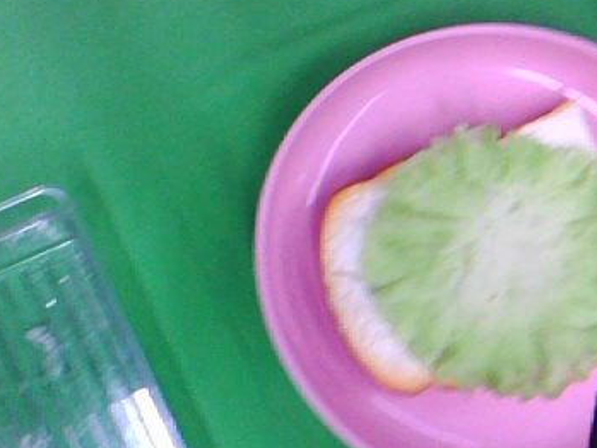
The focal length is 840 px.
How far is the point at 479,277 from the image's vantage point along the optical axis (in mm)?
367

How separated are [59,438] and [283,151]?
0.165 meters

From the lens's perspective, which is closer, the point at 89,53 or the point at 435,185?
the point at 435,185

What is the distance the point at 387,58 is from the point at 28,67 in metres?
0.167

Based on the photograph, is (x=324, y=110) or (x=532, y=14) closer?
(x=324, y=110)

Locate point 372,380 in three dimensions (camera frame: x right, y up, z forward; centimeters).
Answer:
(3.2, -6.8, 37.0)

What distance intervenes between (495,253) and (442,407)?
72 millimetres

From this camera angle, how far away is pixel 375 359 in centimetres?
36.4

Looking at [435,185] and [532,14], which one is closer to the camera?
[435,185]

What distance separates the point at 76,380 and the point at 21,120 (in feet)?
0.406

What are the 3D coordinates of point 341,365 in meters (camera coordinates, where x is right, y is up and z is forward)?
(0.019, -0.062, 0.370)

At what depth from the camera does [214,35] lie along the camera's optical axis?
1.303 feet

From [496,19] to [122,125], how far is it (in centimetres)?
18.3

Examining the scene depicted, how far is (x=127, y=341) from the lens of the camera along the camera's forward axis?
0.382 meters

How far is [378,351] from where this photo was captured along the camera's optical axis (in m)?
0.364

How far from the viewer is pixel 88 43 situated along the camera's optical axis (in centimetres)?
39.4

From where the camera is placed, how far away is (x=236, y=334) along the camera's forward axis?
38.5cm

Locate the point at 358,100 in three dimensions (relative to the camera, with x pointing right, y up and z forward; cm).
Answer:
(2.7, 5.6, 38.0)

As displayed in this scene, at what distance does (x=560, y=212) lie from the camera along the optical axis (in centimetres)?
37.1

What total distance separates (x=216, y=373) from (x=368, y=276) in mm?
83

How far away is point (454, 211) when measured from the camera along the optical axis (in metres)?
0.369
